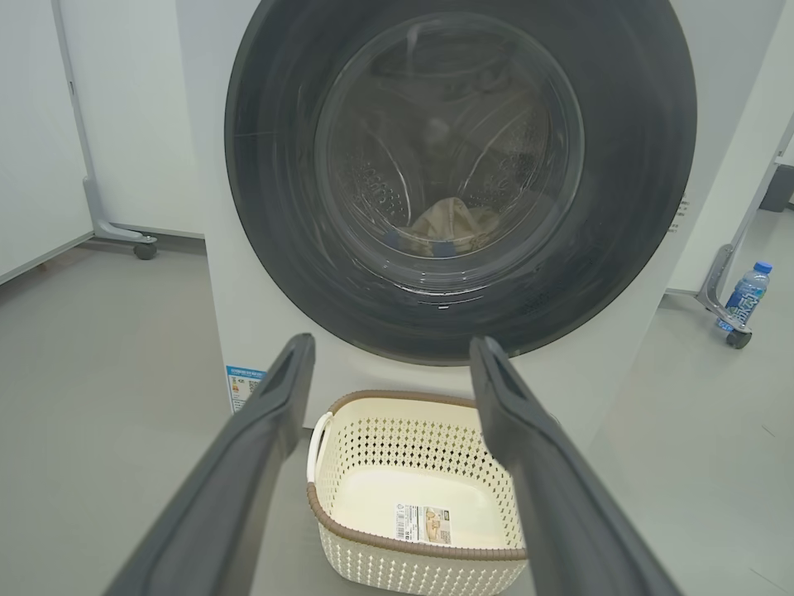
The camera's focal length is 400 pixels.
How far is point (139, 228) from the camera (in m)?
1.148
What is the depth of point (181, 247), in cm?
120.6
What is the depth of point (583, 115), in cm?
40.8
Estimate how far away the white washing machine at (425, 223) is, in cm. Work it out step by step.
Physical span ≈ 57.6 cm
Edges: (204, 223), (690, 223)
Span in pixels = 690 - 204 = 486 px
Distance from the camera = focal length × physical span / span in pixels = 400 × 57.6 / 486 = 47.4 cm
